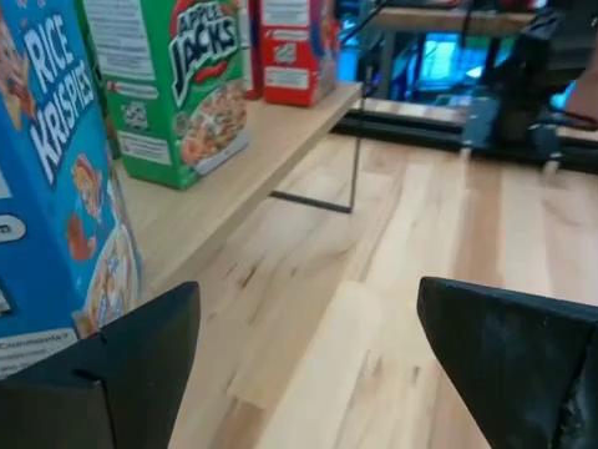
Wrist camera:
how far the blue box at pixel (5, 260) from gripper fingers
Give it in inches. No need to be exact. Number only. 3
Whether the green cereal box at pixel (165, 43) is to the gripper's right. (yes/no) no
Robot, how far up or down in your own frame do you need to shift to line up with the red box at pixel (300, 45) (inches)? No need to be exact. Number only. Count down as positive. -3
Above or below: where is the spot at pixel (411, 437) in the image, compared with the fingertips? below
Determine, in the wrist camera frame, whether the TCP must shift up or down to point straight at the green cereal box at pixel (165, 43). up
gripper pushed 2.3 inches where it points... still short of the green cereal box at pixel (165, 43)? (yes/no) yes
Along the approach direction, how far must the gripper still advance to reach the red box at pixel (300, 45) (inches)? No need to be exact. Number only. 9
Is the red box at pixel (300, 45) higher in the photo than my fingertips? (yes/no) yes
